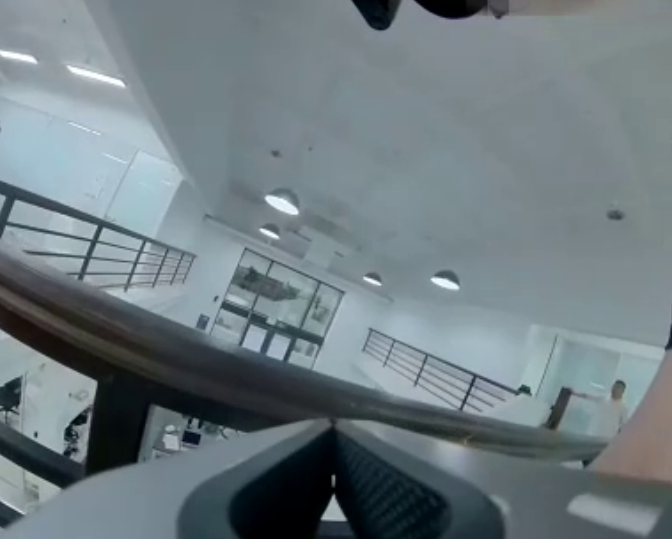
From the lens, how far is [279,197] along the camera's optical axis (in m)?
3.285

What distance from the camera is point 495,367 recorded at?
4.343 m

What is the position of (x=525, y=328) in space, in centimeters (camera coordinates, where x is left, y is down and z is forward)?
(-346.3, 102.2, 423.1)

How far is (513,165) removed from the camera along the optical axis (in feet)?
8.814

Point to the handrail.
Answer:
[105,339]

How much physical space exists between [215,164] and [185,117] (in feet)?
6.490

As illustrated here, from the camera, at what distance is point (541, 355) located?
401.5 centimetres

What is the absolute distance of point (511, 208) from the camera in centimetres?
333.1

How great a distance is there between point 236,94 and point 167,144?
131.4 centimetres

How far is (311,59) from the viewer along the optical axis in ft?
8.135

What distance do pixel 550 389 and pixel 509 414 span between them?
2549 millimetres

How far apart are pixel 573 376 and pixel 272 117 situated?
6676mm

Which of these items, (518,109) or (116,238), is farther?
(116,238)

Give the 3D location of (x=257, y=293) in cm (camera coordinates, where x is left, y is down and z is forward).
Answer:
(217.9, 65.2, 730.8)

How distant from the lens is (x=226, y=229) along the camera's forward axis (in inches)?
260.08

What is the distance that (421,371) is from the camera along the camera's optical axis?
17.192ft

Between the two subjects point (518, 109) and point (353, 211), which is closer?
point (518, 109)

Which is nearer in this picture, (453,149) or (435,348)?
(453,149)
